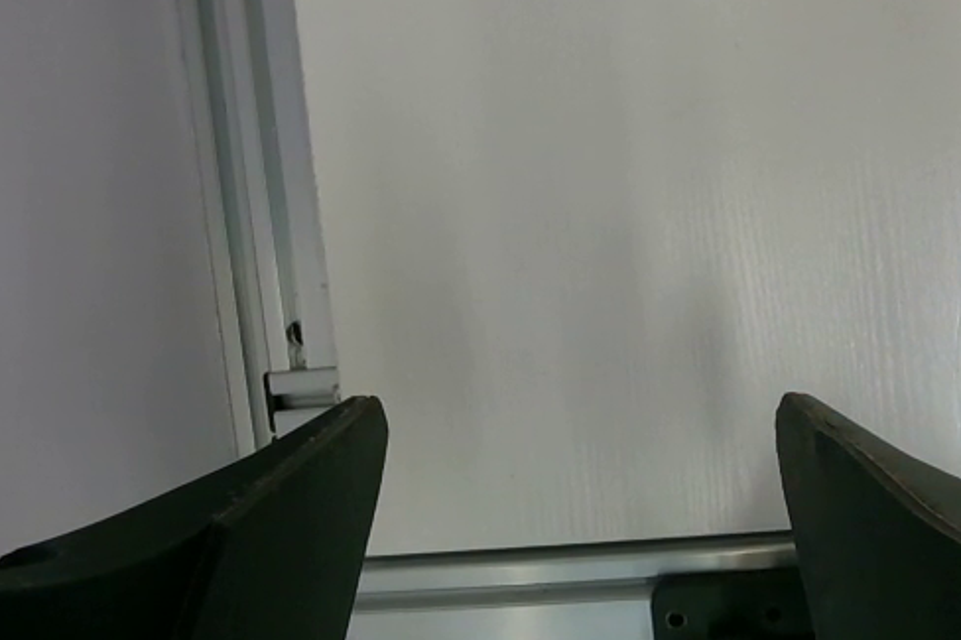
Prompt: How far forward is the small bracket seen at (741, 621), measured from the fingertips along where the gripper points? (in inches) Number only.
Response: 1.2

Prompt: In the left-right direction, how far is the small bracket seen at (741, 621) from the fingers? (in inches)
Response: right 2.7

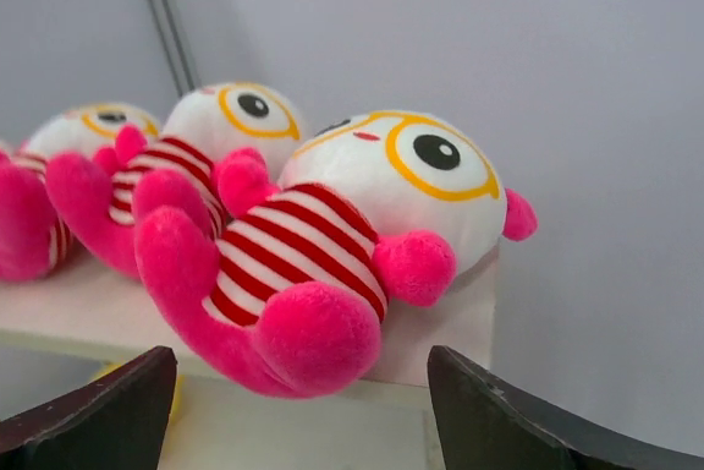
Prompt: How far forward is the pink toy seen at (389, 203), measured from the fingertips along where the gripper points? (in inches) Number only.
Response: 3.1

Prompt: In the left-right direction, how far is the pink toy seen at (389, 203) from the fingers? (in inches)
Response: right 1.4

